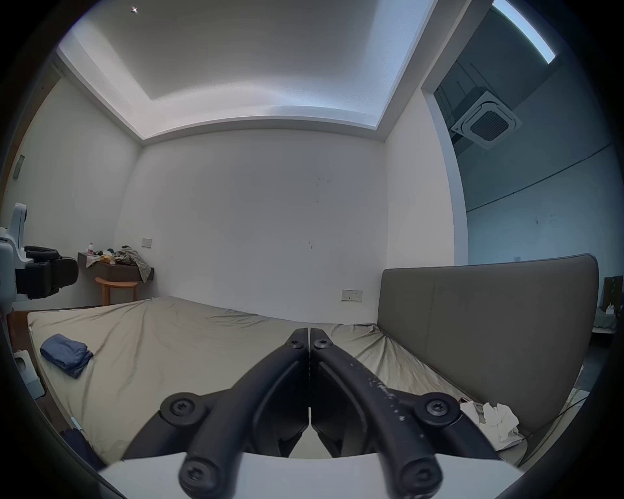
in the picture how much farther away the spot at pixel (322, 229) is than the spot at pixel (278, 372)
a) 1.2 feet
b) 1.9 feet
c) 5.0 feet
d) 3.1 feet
c)
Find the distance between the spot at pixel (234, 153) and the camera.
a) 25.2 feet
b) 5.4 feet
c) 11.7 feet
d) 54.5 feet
b)
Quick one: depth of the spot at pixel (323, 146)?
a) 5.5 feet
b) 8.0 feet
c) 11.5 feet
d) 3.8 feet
a)
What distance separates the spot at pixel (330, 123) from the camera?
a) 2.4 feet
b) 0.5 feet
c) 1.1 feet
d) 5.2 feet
d)
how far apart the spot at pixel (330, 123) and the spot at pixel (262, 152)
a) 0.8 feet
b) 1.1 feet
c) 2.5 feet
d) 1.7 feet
c)
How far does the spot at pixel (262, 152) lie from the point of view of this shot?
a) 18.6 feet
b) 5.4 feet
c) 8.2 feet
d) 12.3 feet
b)
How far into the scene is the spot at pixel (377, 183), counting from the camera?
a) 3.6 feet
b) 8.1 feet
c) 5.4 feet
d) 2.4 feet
c)
